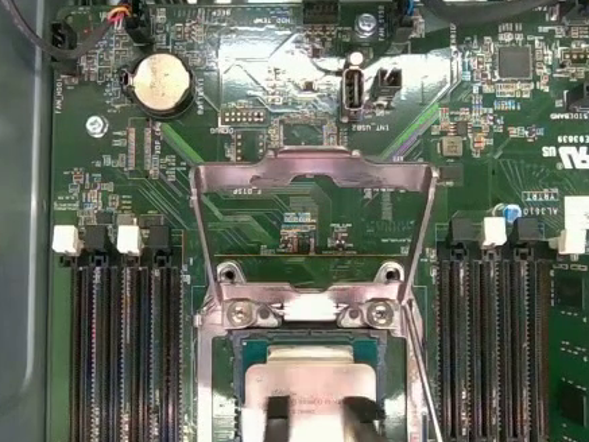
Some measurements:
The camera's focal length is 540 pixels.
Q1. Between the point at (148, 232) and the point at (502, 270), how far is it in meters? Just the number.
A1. 0.116

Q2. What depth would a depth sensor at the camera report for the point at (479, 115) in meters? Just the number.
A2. 0.186

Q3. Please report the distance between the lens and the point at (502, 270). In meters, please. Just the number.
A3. 0.180

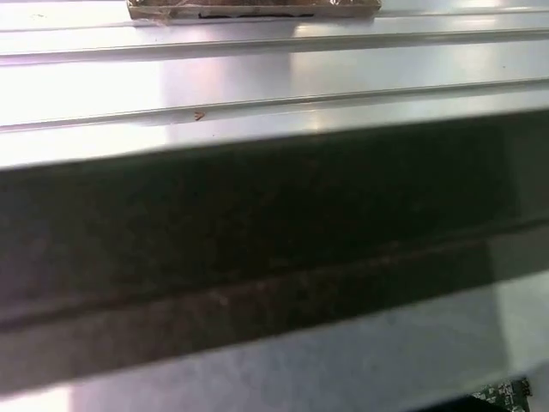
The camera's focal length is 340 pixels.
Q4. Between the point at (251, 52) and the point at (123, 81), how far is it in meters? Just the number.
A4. 0.078

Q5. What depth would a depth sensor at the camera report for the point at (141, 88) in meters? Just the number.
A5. 0.195

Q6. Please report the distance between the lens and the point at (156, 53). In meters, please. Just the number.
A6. 0.200

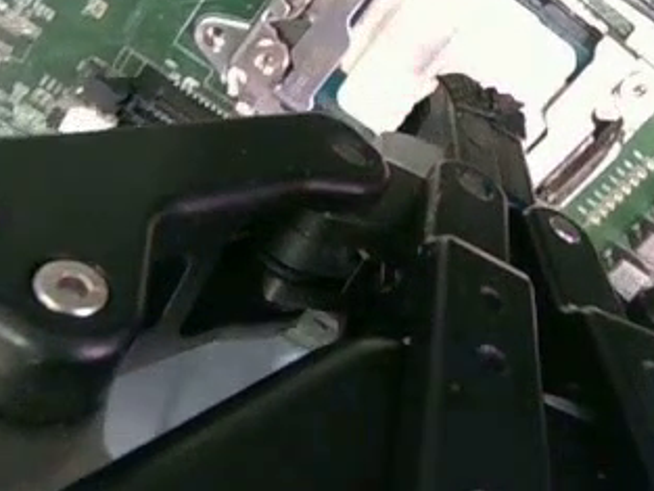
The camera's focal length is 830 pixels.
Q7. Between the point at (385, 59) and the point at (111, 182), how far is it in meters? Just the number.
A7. 0.107

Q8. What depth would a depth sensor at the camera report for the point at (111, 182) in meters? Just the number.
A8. 0.085

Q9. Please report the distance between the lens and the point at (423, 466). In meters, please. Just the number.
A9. 0.068

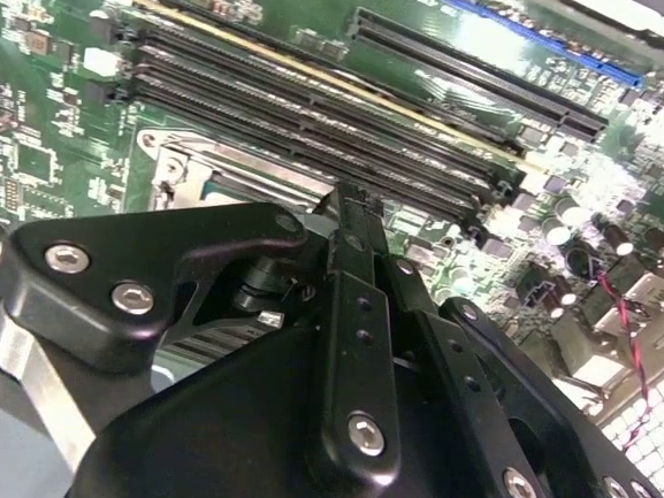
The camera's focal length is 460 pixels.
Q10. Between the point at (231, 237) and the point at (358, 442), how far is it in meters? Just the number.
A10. 0.049

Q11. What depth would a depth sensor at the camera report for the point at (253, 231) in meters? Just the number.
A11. 0.100

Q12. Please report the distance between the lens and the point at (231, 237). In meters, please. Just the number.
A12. 0.094

